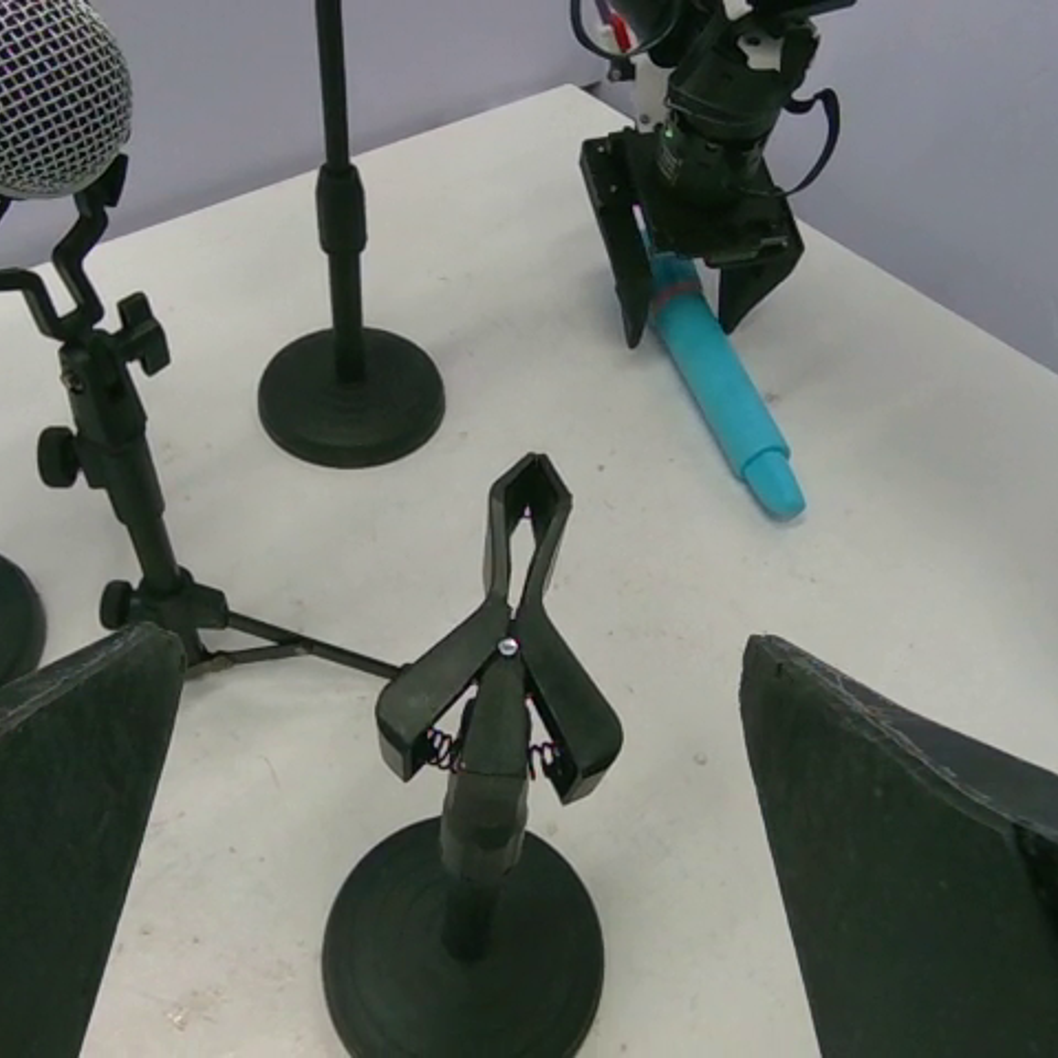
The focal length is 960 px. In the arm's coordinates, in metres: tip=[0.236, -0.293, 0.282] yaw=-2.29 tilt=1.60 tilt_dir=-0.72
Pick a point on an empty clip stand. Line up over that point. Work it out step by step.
Empty clip stand: pixel (463, 948)
Spot straight below the gripper: below the image
Error right in the image ≈ 0.016 m
Error up in the image ≈ 0.032 m
Image right, in the arm's axes = (cos(yaw), sin(yaw)) = (cos(-2.29), sin(-2.29)) = (-0.659, -0.752)
Image up, in the arm's axes = (-sin(yaw), cos(yaw)) = (0.752, -0.659)
Move = error right × image right + error up × image up = 0.016 × (-0.659, -0.752) + 0.032 × (0.752, -0.659) = (0.014, -0.033) m
Goal = tip + move = (0.236, -0.293) + (0.014, -0.033) = (0.250, -0.326) m
Distance to move = √(0.014² + (-0.033)²) = 0.036 m
Lined up to begin with (within 0.02 m)? 0.036 ≥ 0.02, so no
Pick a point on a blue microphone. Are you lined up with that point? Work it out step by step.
Blue microphone: pixel (728, 408)
Spot straight below the gripper: below the image
Error right in the image ≈ 0.160 m
Error up in the image ≈ 0.335 m
Image right, in the arm's axes = (cos(yaw), sin(yaw)) = (cos(-2.29), sin(-2.29)) = (-0.659, -0.752)
Image up, in the arm's axes = (-sin(yaw), cos(yaw)) = (0.752, -0.659)
Move = error right × image right + error up × image up = 0.160 × (-0.659, -0.752) + 0.335 × (0.752, -0.659) = (0.146, -0.341) m
Goal = tip + move = (0.236, -0.293) + (0.146, -0.341) = (0.382, -0.634) m
Distance to move = √(0.146² + (-0.341)²) = 0.371 m
Lined up (within 0.02 m)? 0.371 ≥ 0.02, so no
